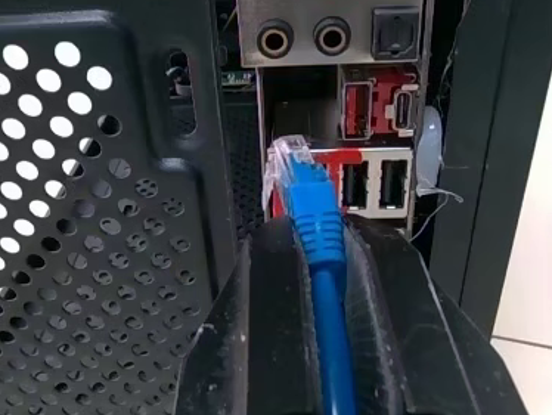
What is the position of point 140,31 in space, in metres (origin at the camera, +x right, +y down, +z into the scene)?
(-0.026, -0.034, 0.111)

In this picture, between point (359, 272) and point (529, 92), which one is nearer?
point (359, 272)

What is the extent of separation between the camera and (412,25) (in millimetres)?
114

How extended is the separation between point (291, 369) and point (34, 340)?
120mm

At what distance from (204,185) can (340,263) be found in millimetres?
57

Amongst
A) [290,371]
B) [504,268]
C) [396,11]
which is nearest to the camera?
[290,371]

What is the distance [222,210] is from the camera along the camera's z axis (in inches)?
5.33

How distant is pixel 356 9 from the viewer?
4.49 inches

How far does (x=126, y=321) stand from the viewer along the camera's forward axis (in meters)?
0.156

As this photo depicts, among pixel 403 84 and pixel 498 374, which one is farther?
pixel 403 84

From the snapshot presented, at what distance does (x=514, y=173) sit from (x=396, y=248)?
6.9 centimetres

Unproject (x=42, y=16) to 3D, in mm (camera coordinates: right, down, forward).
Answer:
(-45, -36, 107)

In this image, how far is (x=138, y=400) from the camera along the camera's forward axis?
0.174 metres

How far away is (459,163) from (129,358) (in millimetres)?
103

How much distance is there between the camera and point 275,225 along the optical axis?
8.6cm

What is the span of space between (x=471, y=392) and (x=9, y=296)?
0.414ft

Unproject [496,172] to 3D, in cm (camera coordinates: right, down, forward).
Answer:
(5.0, -0.8, 13.2)

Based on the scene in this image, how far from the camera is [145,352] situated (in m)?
0.164

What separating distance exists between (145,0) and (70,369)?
10.9cm

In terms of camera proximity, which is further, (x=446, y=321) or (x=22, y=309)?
(x=22, y=309)

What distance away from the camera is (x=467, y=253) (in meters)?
0.145

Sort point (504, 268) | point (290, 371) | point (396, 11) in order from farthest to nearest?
point (504, 268)
point (396, 11)
point (290, 371)

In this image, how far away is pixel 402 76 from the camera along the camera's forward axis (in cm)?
12.4
